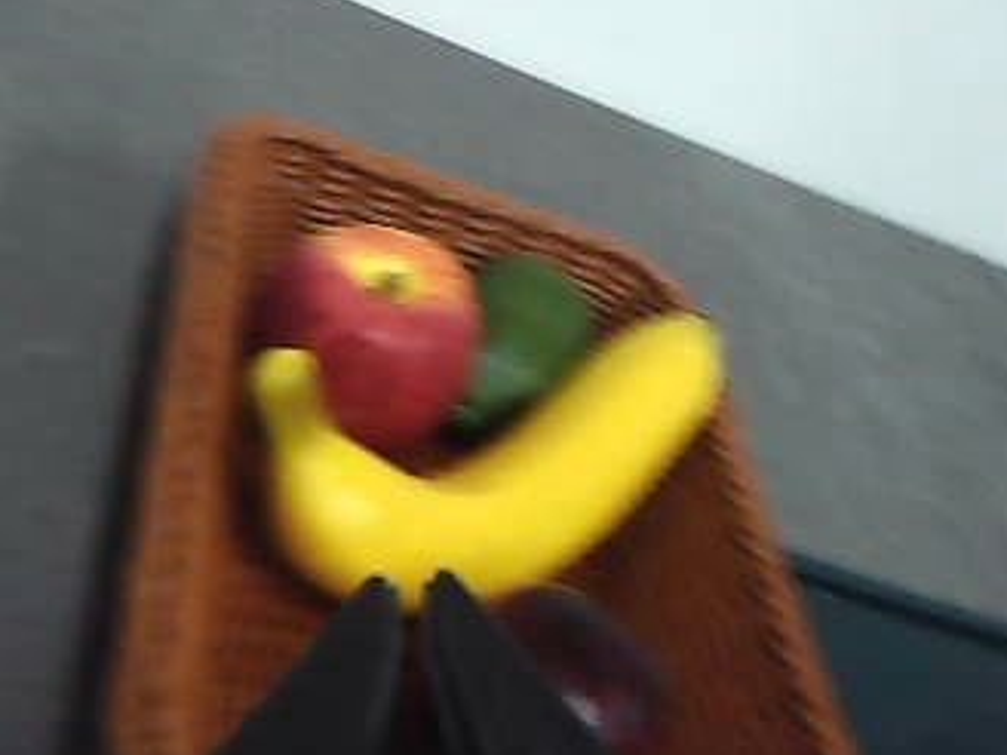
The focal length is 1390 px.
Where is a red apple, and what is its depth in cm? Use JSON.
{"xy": [373, 296], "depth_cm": 40.3}
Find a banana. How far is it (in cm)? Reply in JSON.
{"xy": [523, 507], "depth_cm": 39.5}
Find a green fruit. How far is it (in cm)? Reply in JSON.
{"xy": [535, 317], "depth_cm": 45.9}
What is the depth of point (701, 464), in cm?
45.5
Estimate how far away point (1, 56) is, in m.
0.564
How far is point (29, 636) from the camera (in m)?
0.353
